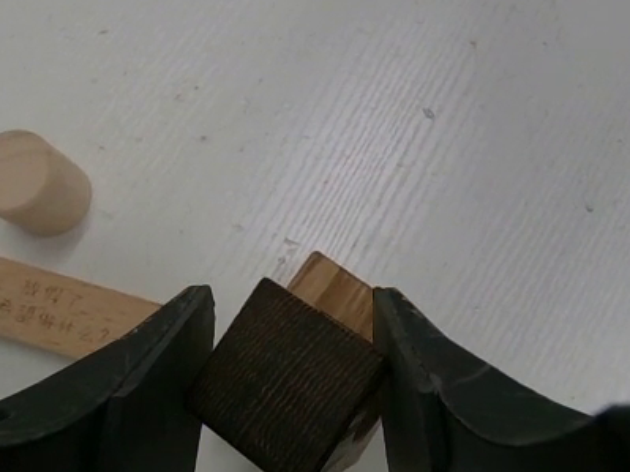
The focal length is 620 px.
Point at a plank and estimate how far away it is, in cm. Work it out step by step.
Position in the image: (41, 302)
Opposite edges: (36, 347), (58, 273)
Span in pixels = √((58 − 36)² + (347 − 273)²) = 77 px
Actual span ≈ 2.5 cm
Distance = focal length × actual span ÷ span in pixels = 620 × 2.5 ÷ 77 = 20.1 cm
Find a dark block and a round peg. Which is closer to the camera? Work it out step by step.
Dark block: pixel (286, 384), depth ≈ 11.5 cm
Round peg: pixel (29, 182), depth ≈ 19.6 cm
Depths: 11.5 < 19.6
Closer to the camera: dark block
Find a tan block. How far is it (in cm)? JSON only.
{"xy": [333, 289], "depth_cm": 17.7}
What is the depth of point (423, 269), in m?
0.207
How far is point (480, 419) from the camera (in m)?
0.071
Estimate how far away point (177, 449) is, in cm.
11.5
